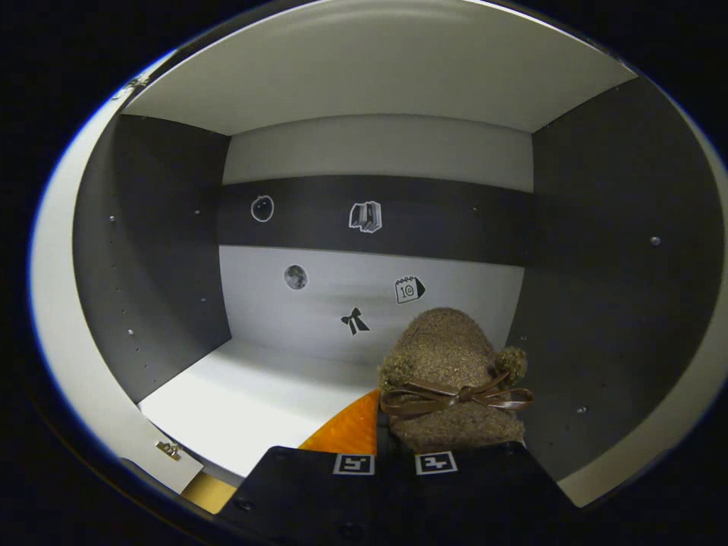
Does the point at (x=291, y=141) appear closer to the camera than the point at (x=560, y=181) in this picture? Return a boolean.
False
From the camera's viewpoint, is the point at (x=525, y=253) closer in than the point at (x=544, y=416)? Return a boolean.
False
Does the point at (x=381, y=174) lie beyond 30 inches of the camera? Return a boolean.
False
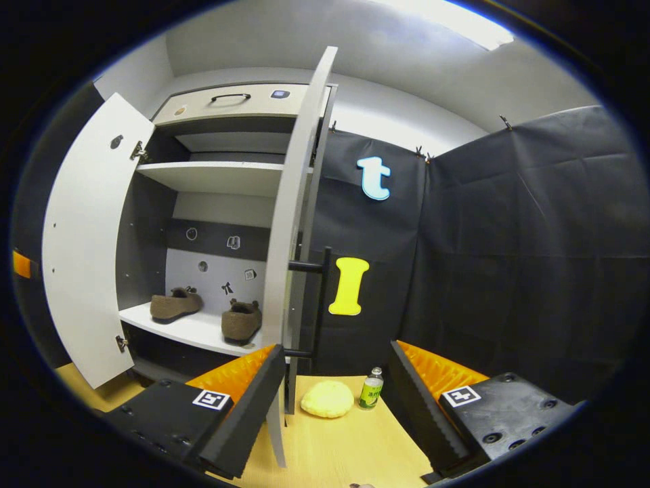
Does the point at (x=423, y=210) appear closer to the camera than the point at (x=444, y=285) in this picture? Return a boolean.
False
From the camera's viewpoint, is the point at (x=314, y=237) closer in than the point at (x=235, y=146)? Return a boolean.
False
Does the point at (x=176, y=341) lie beyond 15 inches of the camera? Return a boolean.
True
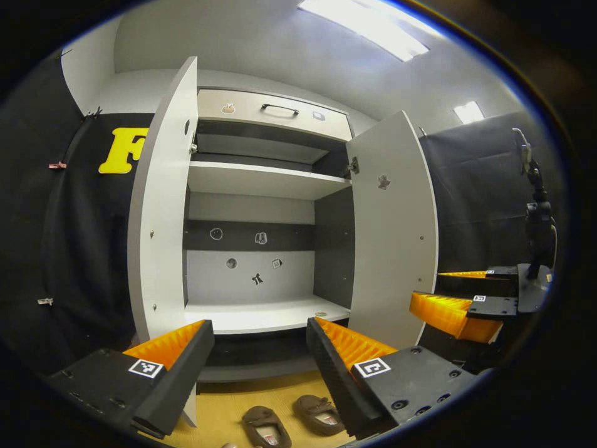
Does the point at (x=404, y=166) appear closer to the camera than the point at (x=295, y=316) in this picture? Return a boolean.
True
From the camera's viewpoint, is the point at (x=248, y=353) closer in than the point at (x=270, y=237)? Return a boolean.
True
Does the point at (x=399, y=185) lie beyond 10 inches of the camera? Return a boolean.
False
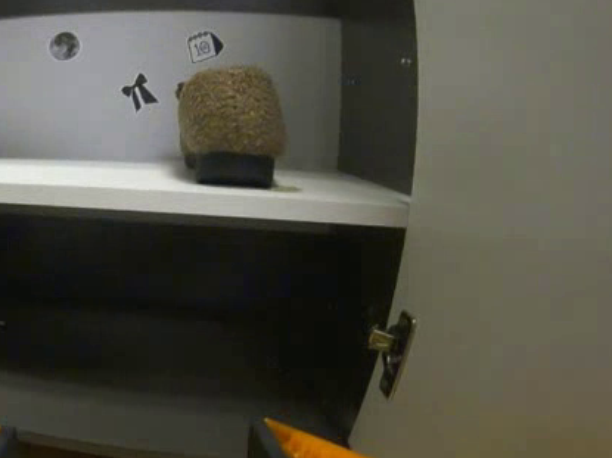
Does the point at (x=435, y=71) appear closer to the camera than the point at (x=98, y=77) in this picture? Return a boolean.
True
From the camera's viewpoint, is the point at (x=52, y=109) closer in than the point at (x=505, y=401)? Return a boolean.
False
Does the point at (x=462, y=248) lie beyond 6 inches of the camera? Return a boolean.
True
